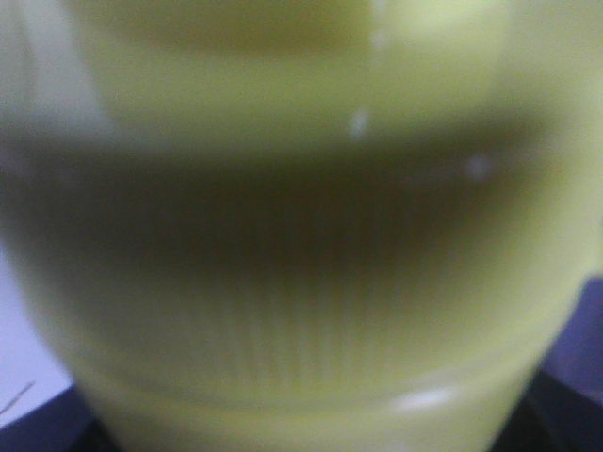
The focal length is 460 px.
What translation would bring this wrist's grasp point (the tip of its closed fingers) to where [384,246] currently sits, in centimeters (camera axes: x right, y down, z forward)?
(1.7, -2.5, -1.0)

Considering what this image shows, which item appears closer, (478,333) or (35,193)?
(478,333)

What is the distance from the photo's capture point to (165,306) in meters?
0.087

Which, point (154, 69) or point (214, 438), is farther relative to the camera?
point (154, 69)

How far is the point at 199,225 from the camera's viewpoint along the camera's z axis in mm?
104

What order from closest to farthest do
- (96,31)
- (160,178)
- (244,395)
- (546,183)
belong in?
(244,395) < (160,178) < (96,31) < (546,183)

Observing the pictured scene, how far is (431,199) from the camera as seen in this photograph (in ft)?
0.460

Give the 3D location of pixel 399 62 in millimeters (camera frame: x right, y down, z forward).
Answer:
(45, -68, 208)

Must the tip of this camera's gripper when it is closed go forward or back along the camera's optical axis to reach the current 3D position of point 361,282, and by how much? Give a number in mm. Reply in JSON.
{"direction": "back", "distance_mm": 22}

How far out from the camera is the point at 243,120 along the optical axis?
0.503 ft

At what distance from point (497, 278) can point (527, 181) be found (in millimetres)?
62

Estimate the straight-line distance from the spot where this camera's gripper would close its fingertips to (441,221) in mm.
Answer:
51

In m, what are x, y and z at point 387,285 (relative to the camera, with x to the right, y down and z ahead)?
(0.019, 0.015, 0.097)

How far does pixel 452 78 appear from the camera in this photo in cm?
21.2

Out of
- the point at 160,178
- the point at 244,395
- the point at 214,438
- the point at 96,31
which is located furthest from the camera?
the point at 96,31

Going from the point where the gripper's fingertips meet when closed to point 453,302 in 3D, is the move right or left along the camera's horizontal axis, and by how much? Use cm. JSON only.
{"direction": "right", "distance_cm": 3.2}

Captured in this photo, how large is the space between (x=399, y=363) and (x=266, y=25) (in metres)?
0.145

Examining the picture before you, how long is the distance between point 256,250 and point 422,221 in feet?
0.166

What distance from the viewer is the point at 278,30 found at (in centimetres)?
18.5

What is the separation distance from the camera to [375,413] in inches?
3.93

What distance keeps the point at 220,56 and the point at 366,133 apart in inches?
2.42

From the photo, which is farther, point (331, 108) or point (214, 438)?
point (331, 108)

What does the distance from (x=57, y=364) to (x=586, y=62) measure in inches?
9.21

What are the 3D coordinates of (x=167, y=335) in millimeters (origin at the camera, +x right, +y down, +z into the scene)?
(-23, 21, 82)

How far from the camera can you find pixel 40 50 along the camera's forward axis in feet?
0.491

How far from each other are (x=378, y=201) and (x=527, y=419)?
77 millimetres

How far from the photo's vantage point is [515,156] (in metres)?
0.188
